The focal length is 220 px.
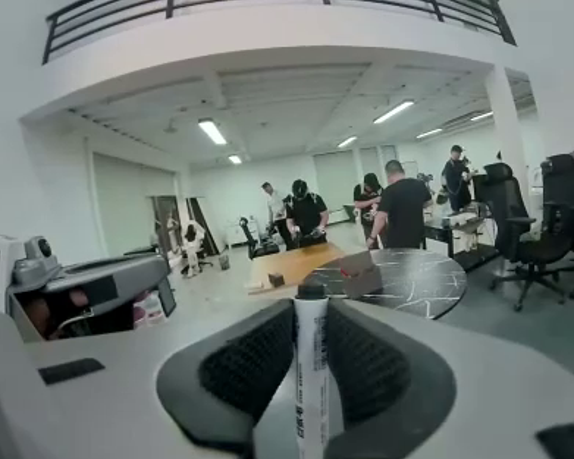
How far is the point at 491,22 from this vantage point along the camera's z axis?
1641 mm

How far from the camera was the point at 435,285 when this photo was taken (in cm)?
87.7

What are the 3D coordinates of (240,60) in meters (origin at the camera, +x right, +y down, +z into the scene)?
(-0.447, -1.441, 1.568)

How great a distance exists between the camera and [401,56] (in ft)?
5.460

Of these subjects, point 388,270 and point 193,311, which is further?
point 193,311

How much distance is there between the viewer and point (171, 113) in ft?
9.317

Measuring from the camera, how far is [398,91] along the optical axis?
10.299ft

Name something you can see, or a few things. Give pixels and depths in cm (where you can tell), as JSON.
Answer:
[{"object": "white marker", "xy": [310, 377]}, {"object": "pen holder", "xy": [357, 276], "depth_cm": 95.8}]

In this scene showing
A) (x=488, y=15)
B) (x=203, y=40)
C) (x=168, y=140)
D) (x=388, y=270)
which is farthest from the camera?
(x=168, y=140)

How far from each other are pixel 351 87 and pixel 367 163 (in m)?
3.896

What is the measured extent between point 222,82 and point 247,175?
13.021ft

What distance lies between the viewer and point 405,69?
2.360m

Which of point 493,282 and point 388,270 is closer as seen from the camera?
point 388,270

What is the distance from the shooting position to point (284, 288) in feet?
6.082

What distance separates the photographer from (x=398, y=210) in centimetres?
183.0

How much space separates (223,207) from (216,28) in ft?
17.099

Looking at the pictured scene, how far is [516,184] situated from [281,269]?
8.022ft

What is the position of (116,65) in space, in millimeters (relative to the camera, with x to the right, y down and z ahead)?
(-1518, -1309, 1330)
